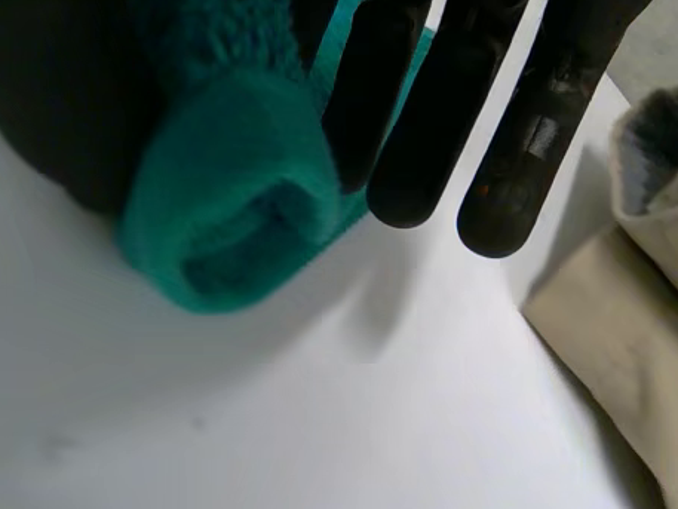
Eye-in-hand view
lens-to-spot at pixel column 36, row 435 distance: 89 mm.
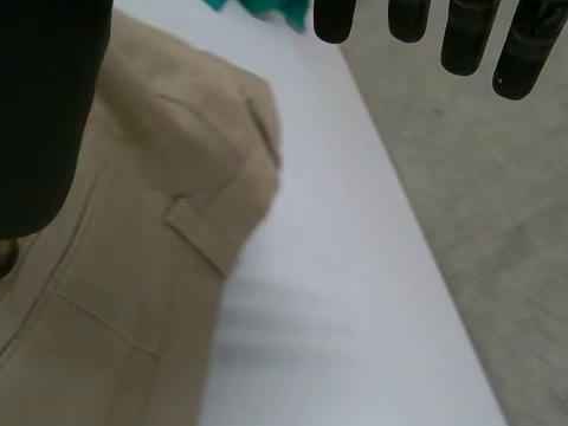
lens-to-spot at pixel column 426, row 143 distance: 687 mm.
